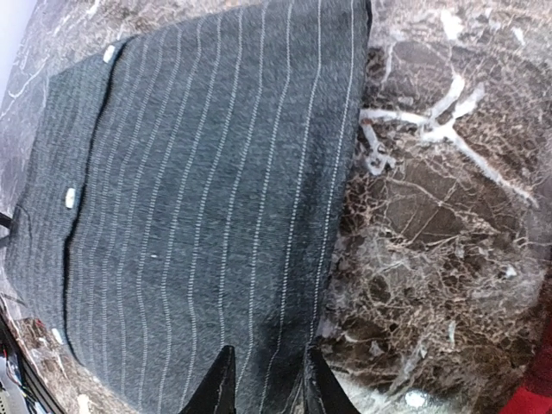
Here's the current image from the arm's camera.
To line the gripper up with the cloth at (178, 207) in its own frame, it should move 4 cm left and 4 cm up.
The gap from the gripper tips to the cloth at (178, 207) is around 7 cm.
